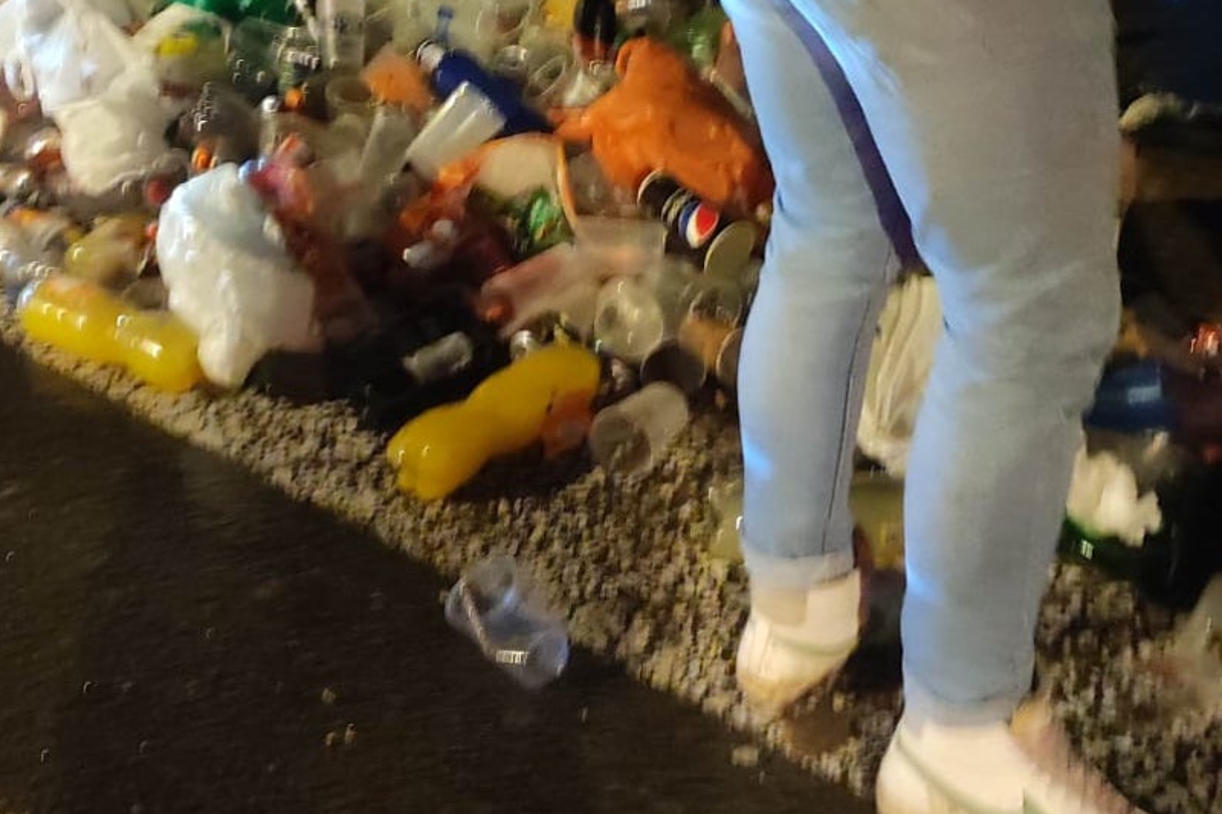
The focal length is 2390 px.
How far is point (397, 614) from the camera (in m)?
2.488
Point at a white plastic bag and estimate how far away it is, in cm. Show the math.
Pixel: (231, 275)
Opposite edges: (193, 177), (265, 352)
Apparent size = sqrt((265 - 193)^2 + (352 - 177)^2) = 189 px
Physical size: about 22.2 cm
Depth = focal length * physical size / apparent size = 2390 * 22.2 / 189 = 280.7 cm
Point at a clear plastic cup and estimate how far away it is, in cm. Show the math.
Pixel: (510, 622)
Opposite edges: (468, 568), (556, 678)
Apparent size = sqrt((556 - 468)^2 + (678 - 568)^2) = 141 px
Physical size: about 14.5 cm
Depth = focal length * physical size / apparent size = 2390 * 14.5 / 141 = 245.8 cm
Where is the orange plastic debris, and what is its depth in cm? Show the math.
Pixel: (669, 130)
Opposite edges: (604, 93), (772, 187)
Apparent size = sqrt((772 - 604)^2 + (187 - 93)^2) = 193 px
Physical size: about 23.4 cm
Depth = focal length * physical size / apparent size = 2390 * 23.4 / 193 = 289.8 cm
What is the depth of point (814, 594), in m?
2.292
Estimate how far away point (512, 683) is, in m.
2.404
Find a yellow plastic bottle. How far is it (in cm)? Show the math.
Pixel: (494, 420)
Opposite edges: (397, 475), (596, 359)
Apparent size = sqrt((596 - 397)^2 + (475 - 359)^2) = 230 px
Physical size: about 25.7 cm
Depth = focal length * physical size / apparent size = 2390 * 25.7 / 230 = 267.1 cm
